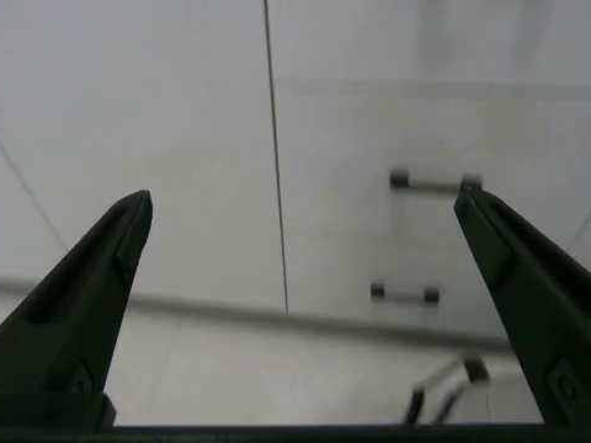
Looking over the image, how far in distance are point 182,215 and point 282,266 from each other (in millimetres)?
179

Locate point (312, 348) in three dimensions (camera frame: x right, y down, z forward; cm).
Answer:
(3.1, 24.2, 75.7)

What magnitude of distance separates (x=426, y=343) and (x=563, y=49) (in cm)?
54.6

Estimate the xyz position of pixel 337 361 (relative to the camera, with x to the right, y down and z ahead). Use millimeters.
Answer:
(79, 260, 742)

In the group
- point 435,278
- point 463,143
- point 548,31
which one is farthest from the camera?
point 435,278

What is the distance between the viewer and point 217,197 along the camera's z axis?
54.3cm

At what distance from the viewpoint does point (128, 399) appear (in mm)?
692

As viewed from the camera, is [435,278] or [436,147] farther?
[435,278]

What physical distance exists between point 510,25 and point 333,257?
1.250 feet

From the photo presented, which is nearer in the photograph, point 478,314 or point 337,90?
point 337,90

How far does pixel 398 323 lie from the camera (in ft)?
2.463

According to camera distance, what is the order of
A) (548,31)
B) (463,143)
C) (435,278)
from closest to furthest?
(548,31) → (463,143) → (435,278)

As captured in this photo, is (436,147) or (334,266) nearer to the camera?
(436,147)

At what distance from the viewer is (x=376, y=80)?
399 millimetres

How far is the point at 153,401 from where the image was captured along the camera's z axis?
0.691m

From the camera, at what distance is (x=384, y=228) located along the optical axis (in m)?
0.560

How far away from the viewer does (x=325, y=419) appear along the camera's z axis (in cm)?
68.4

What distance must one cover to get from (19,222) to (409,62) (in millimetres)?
644

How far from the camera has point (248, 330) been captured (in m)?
0.779

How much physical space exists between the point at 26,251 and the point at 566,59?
2.746ft

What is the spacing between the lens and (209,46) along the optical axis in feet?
1.283

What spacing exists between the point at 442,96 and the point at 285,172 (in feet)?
0.649

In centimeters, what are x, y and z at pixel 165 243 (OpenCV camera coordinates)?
(-20.9, 3.5, 63.4)
